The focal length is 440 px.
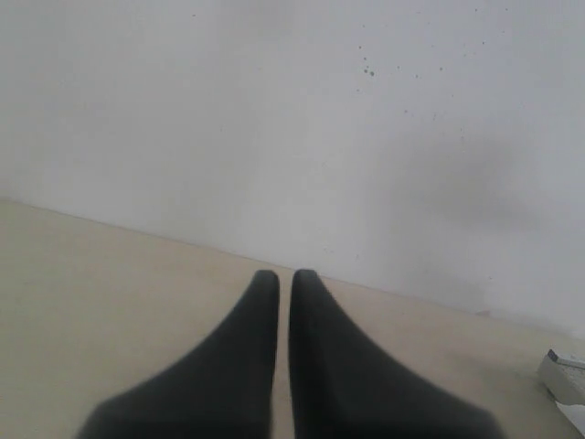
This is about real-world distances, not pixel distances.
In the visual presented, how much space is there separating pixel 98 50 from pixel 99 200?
0.730ft

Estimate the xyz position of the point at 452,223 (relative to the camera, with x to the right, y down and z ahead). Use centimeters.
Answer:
(25.6, 3.6, 67.8)

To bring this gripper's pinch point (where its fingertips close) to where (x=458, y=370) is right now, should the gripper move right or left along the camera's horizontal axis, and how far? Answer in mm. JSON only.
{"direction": "right", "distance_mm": 217}

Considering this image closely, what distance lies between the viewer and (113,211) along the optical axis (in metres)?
0.69

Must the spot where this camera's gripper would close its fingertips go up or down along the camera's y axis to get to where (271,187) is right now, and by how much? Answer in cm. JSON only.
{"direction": "up", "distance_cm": 4.7}

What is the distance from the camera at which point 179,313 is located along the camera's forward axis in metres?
0.53

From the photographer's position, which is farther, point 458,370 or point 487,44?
point 487,44

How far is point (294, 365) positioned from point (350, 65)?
566 mm

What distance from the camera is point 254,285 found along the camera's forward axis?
10.5 cm

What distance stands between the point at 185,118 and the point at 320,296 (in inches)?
22.94

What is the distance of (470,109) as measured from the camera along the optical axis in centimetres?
62.5

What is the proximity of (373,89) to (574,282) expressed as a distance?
44.4 cm

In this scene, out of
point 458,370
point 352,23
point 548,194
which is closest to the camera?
point 458,370

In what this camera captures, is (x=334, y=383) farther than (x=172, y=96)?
No

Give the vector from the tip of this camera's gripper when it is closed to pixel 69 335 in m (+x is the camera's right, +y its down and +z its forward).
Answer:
(-0.219, 0.109, 0.329)

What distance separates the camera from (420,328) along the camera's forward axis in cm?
63.6

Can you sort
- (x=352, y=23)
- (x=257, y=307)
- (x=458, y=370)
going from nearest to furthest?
(x=257, y=307), (x=458, y=370), (x=352, y=23)

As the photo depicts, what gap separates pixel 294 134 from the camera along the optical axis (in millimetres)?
646

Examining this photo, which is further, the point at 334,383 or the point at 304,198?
the point at 304,198

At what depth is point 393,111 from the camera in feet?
2.07

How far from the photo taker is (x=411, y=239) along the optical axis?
68.8 centimetres

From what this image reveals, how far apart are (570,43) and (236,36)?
450 millimetres

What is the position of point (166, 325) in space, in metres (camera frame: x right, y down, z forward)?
(-0.135, 0.142, 0.501)

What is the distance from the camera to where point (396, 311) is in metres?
0.67

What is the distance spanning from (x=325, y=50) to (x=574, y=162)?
393 mm

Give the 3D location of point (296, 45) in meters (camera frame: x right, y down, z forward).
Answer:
(0.014, -0.213, 0.608)

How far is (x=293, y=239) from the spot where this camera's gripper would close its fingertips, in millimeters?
576
